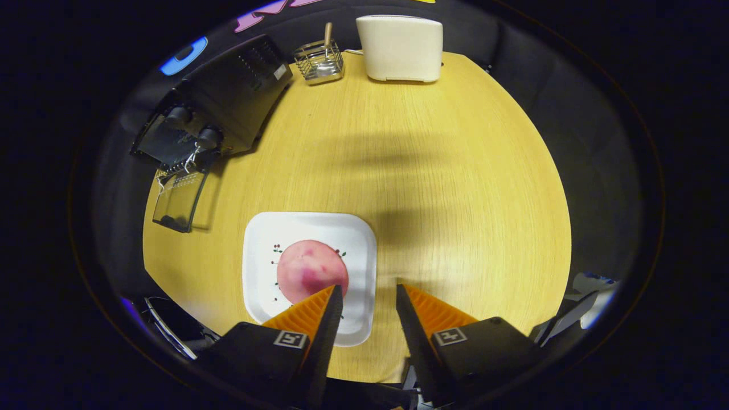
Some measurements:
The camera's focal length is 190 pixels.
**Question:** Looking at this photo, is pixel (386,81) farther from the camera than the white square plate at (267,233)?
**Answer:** yes

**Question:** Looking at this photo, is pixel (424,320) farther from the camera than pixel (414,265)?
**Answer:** no

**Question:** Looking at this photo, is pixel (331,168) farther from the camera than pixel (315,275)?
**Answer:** yes

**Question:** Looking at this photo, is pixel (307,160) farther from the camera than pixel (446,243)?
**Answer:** yes

